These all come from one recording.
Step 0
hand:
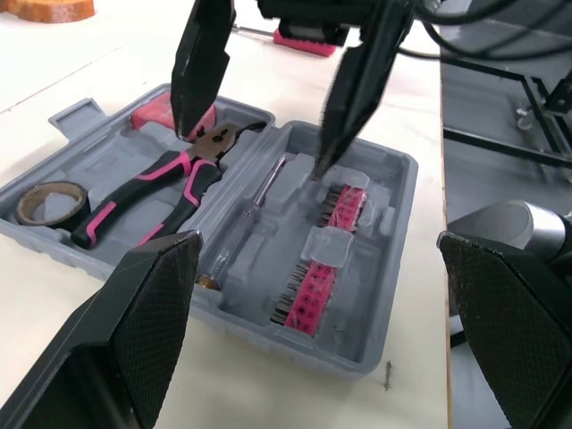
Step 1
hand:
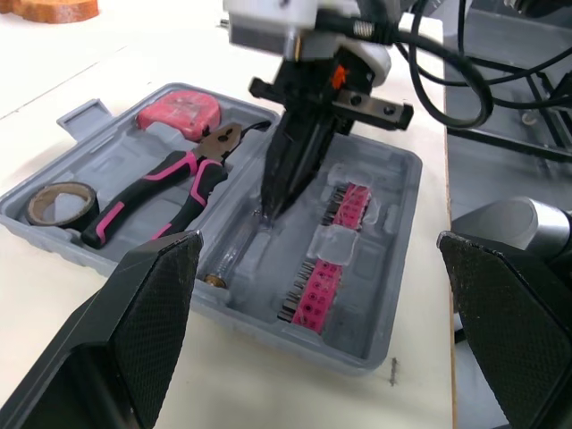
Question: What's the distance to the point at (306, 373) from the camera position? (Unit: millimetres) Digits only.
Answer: 179

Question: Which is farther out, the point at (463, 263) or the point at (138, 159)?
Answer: point at (138, 159)

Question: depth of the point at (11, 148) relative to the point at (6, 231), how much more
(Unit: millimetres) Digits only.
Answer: 58

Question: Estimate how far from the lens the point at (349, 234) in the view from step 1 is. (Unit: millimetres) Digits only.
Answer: 231

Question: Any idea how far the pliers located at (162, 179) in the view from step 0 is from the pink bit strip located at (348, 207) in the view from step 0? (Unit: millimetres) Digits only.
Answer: 133

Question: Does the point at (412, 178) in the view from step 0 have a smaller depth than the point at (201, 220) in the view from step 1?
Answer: No.

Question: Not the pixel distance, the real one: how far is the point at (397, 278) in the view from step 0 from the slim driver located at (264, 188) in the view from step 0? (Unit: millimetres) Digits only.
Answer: 111

